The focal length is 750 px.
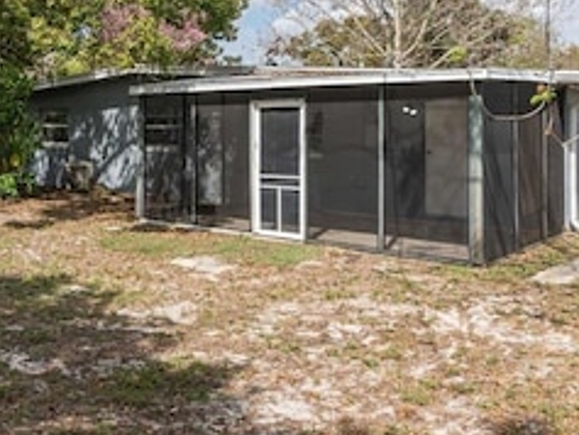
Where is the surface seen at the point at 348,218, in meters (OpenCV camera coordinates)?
(0.72, -0.03, 10.22)

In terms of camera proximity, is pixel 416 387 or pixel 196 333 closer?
pixel 416 387

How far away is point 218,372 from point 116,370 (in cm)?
70

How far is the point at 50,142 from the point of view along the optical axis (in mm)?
15713

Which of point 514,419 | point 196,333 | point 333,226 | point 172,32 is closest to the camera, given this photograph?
point 514,419

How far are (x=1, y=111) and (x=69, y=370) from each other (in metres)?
8.91

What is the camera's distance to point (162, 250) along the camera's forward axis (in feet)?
31.5

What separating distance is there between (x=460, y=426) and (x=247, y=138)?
6.65 metres

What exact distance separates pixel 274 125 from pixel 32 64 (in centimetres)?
460

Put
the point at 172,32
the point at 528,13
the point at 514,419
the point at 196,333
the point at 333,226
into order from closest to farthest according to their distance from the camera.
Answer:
the point at 514,419 → the point at 196,333 → the point at 333,226 → the point at 172,32 → the point at 528,13

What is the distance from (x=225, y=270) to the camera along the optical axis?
8.53m

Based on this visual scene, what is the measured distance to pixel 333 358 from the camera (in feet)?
18.7

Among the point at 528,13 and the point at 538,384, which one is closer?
the point at 538,384

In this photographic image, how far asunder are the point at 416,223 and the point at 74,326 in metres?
4.74

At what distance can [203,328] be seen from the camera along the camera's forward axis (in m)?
6.32

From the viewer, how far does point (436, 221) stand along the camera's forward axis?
9477 millimetres

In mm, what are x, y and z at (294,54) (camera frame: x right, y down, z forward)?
(98, -4718, 21602)

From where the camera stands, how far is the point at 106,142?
1487 cm

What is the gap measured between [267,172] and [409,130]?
2.25 m

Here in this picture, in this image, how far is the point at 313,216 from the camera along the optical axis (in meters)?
10.3

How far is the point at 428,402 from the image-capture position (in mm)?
5008

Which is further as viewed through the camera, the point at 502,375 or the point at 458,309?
the point at 458,309

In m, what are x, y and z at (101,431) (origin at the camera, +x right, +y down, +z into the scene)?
(-1.05, 1.16, 4.24)
